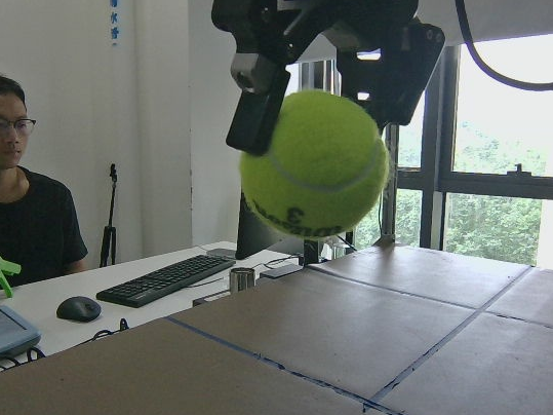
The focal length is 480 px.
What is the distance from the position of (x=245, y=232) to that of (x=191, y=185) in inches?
55.21

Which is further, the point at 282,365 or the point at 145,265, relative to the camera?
the point at 145,265

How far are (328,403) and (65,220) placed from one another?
48.23 inches

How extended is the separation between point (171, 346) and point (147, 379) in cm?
9.8

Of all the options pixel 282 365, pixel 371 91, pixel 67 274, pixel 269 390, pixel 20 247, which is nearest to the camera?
pixel 371 91

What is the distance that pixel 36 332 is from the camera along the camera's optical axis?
918 millimetres

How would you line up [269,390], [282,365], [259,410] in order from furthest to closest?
[282,365] > [269,390] > [259,410]

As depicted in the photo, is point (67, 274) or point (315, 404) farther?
point (67, 274)

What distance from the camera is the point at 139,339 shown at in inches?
28.63

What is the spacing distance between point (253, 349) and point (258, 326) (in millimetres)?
89

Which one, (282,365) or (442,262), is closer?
(282,365)

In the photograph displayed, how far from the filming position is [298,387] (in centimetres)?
59.4

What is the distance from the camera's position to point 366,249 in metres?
1.330

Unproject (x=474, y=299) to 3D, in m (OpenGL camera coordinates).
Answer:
(0.384, -0.178, -0.922)

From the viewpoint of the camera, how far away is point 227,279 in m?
1.347

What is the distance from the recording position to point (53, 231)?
147.9 cm

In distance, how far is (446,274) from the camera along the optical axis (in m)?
1.089

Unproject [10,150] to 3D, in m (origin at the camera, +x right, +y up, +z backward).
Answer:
(-0.748, 0.160, -1.345)

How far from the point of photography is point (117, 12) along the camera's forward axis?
2.453 metres

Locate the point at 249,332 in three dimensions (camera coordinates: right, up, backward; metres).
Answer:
(-0.043, -0.200, -0.763)

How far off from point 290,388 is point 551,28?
2194 millimetres

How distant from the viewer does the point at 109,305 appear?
1.139 metres

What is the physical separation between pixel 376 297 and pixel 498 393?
14.35 inches
